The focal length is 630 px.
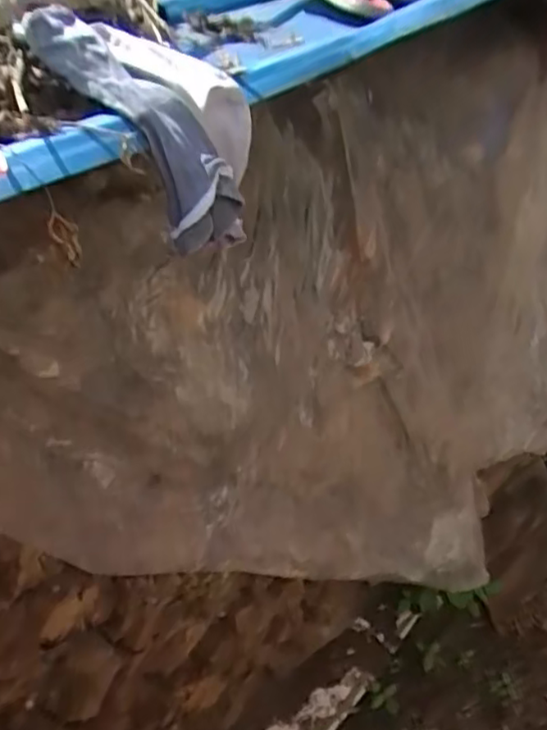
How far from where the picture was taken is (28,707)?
721 millimetres

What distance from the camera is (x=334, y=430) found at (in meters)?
0.939

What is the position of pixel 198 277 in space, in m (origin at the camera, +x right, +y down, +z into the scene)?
(-0.082, -0.095, 0.680)

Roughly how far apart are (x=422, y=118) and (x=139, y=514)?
0.630m

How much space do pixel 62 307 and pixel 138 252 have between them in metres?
0.104

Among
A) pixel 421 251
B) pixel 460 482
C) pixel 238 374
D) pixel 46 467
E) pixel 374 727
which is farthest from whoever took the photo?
pixel 374 727

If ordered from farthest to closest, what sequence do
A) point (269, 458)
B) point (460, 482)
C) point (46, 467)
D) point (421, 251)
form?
1. point (460, 482)
2. point (421, 251)
3. point (269, 458)
4. point (46, 467)

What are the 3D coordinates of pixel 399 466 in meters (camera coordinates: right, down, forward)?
(0.202, 0.162, 1.003)

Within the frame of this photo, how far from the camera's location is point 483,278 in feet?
3.368

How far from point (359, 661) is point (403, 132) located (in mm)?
1072

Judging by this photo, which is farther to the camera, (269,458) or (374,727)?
(374,727)

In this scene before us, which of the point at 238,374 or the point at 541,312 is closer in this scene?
the point at 238,374

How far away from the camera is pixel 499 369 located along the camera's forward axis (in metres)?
1.080

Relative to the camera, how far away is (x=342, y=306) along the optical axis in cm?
84.7

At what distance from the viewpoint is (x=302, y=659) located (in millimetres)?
1319

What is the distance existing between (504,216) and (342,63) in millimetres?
540

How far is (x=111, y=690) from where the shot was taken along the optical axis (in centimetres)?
86.4

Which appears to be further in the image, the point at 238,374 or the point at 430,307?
the point at 430,307

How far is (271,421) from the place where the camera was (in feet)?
2.387

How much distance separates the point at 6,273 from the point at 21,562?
331 millimetres

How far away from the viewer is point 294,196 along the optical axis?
2.434 feet

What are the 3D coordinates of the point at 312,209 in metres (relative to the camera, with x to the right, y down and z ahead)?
(0.048, -0.190, 0.763)

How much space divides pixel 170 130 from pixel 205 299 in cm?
29.7
